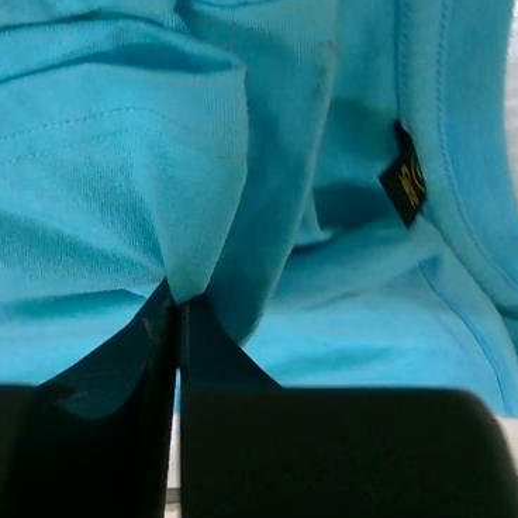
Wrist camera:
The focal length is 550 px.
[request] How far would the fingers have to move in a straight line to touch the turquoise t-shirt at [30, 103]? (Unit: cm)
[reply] 6.1 cm
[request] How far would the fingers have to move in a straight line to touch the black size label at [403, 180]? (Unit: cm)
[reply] 6.3 cm
